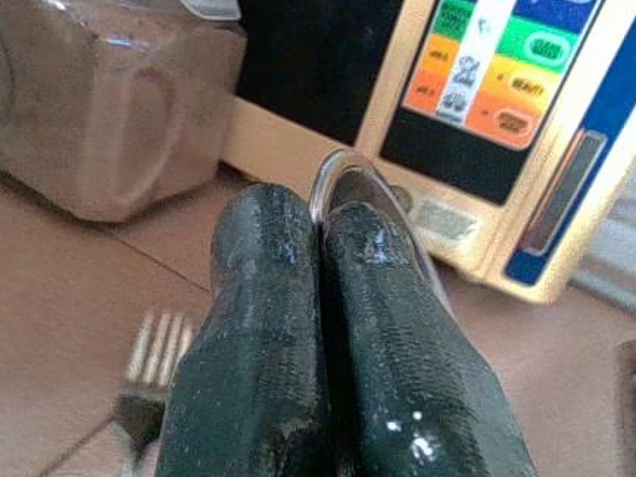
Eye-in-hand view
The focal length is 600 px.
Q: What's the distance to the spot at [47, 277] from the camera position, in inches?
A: 10.2 inches
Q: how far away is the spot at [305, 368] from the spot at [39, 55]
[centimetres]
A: 25.0 centimetres
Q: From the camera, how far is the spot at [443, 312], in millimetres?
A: 70 millimetres
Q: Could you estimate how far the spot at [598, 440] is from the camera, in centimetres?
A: 29.4 centimetres
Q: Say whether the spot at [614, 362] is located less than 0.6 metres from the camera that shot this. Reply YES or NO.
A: YES
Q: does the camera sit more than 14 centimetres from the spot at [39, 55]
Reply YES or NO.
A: YES
